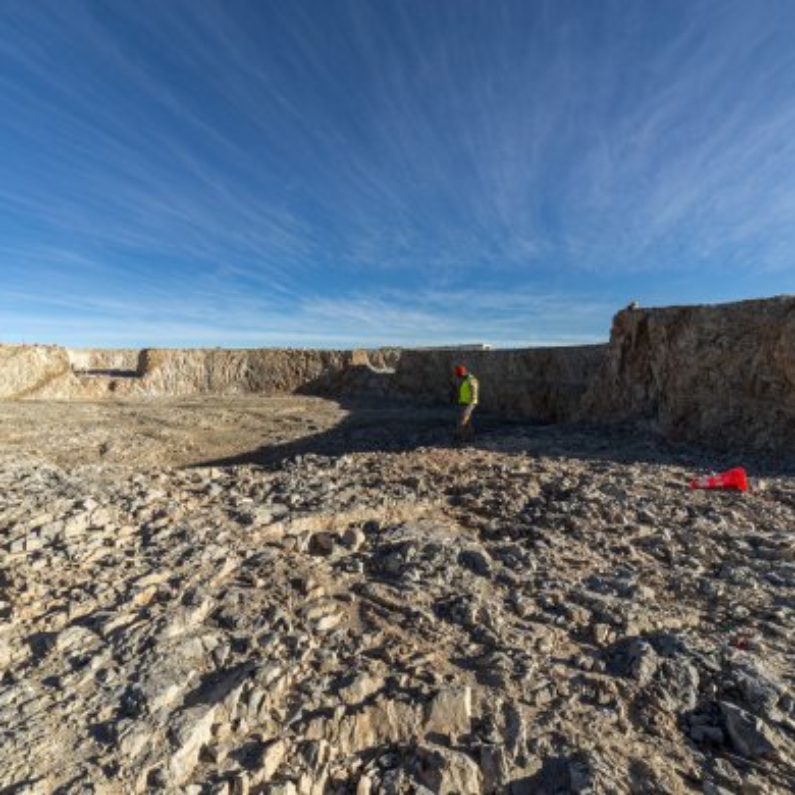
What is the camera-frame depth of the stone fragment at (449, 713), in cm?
299.9
